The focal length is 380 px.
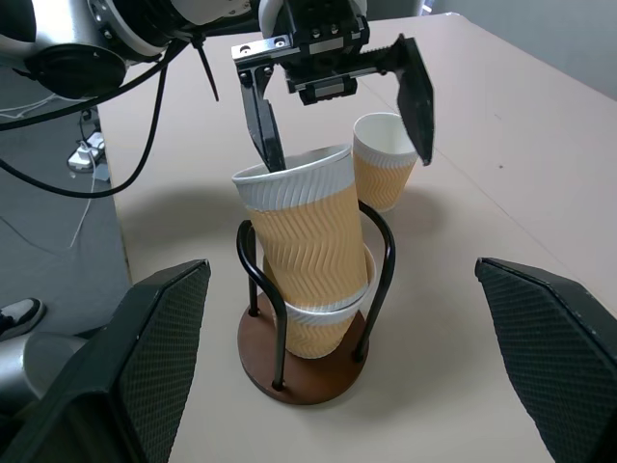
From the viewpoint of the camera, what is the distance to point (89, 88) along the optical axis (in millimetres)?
298

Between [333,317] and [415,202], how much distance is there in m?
0.240

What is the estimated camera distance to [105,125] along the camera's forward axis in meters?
0.481

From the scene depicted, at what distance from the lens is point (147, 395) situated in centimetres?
6.4

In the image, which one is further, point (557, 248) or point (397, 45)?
point (557, 248)

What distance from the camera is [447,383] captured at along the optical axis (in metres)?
0.287

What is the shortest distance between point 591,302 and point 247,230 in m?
0.166

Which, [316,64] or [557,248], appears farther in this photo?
[557,248]

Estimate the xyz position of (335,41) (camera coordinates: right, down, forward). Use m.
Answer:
(0.017, -0.103, 0.204)

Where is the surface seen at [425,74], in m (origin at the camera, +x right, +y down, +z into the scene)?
(0.068, -0.087, 0.209)

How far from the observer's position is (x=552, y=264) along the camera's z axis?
1.232 feet

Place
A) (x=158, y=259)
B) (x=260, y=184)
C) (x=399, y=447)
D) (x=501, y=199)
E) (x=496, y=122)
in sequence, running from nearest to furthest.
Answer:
1. (x=260, y=184)
2. (x=399, y=447)
3. (x=158, y=259)
4. (x=501, y=199)
5. (x=496, y=122)

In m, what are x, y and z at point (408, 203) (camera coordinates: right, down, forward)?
(0.116, -0.031, 0.419)

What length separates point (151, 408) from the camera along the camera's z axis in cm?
6.6

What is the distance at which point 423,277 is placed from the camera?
352 mm

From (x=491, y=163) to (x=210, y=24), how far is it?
37.5cm

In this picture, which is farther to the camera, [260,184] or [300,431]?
[300,431]

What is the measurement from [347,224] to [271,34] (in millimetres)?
125

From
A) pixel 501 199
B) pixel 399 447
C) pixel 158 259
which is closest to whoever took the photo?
pixel 399 447

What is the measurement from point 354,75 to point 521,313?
188 mm

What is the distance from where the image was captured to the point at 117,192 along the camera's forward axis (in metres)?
0.400

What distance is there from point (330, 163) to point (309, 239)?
40 millimetres

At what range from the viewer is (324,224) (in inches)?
7.58
